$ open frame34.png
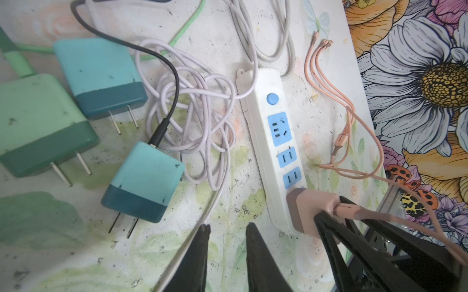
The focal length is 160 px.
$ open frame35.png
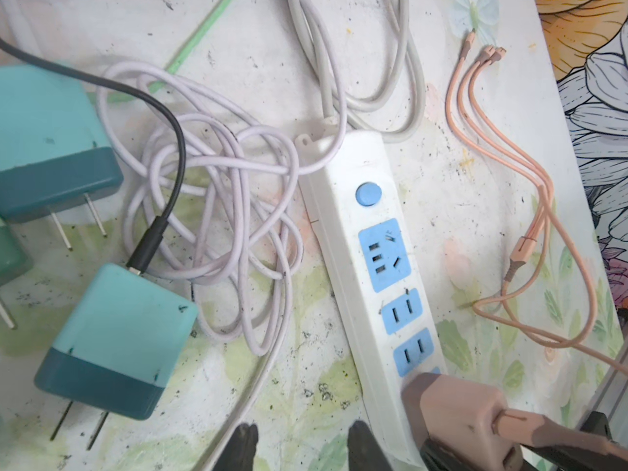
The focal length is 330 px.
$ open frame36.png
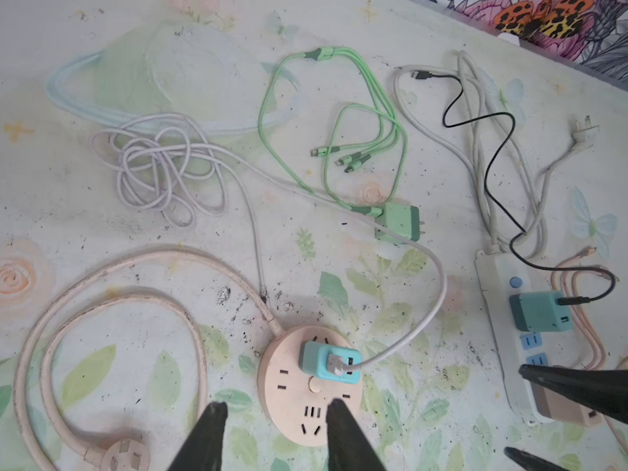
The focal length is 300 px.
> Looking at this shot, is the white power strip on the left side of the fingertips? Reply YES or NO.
NO.
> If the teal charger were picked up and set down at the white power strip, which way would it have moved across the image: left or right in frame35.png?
Right.
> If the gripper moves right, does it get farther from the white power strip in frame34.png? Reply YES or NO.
NO.
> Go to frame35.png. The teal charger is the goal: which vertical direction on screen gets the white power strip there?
Down.
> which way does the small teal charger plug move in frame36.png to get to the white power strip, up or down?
Up.
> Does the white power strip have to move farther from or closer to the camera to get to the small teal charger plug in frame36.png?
Closer.
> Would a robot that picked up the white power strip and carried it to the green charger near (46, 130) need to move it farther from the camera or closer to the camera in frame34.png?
Closer.
